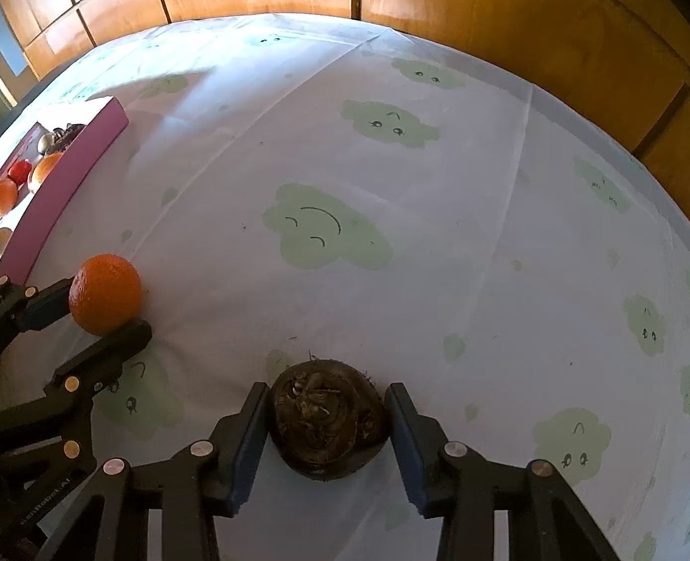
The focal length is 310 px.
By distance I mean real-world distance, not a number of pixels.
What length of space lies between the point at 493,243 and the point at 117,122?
0.282 m

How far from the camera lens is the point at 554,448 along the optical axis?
0.109 m

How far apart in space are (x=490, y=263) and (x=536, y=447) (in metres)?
0.096

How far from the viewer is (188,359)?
11.9 cm

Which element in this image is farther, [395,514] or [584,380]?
[584,380]

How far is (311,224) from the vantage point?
0.491 feet

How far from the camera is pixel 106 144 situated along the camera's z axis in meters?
0.169

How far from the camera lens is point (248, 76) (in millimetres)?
206

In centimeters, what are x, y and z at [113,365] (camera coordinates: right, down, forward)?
(-9.8, 3.4, 9.9)

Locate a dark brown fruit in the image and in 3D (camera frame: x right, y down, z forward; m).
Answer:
(329, 427), at (-0.005, 0.048, 0.091)

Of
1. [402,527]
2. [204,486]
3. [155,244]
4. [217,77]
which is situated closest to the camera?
[204,486]

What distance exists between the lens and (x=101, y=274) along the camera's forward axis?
10.3cm

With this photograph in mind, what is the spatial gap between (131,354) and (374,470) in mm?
119

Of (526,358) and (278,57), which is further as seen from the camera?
(278,57)

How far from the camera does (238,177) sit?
0.524ft

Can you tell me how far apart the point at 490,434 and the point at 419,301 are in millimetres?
70

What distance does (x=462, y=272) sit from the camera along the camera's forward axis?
14.3cm

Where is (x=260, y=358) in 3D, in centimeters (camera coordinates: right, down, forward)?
(-3.5, 3.2, 12.2)
